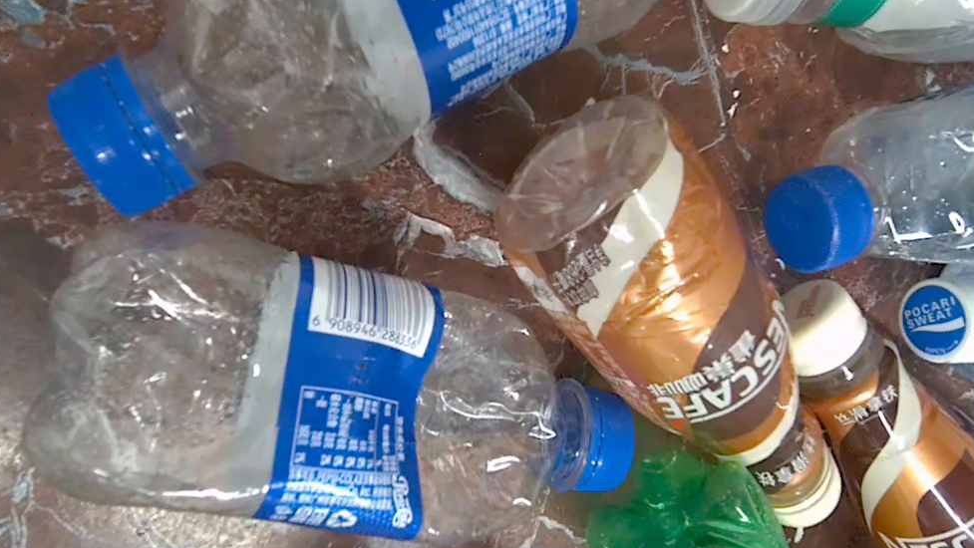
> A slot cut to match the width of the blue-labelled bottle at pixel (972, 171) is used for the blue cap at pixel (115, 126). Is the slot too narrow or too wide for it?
too wide
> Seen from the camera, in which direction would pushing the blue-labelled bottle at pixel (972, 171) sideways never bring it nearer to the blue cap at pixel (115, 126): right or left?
right
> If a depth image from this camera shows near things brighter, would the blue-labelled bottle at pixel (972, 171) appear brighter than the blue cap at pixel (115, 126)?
no
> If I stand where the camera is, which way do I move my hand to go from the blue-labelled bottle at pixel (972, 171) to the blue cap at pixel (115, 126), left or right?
left
